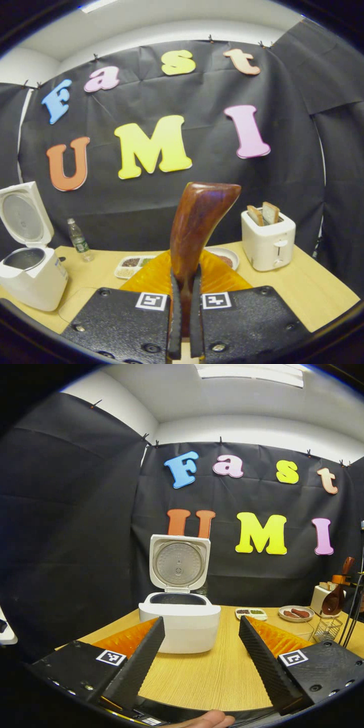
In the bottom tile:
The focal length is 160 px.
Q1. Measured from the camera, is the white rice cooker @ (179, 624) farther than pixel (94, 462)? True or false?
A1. false

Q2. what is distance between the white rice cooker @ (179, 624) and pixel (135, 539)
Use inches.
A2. about 31.8 in

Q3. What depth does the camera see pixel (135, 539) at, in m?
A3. about 1.044 m

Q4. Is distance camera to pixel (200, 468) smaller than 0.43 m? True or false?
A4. false

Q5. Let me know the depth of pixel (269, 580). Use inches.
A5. about 33.1 in

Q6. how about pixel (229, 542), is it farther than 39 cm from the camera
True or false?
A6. true

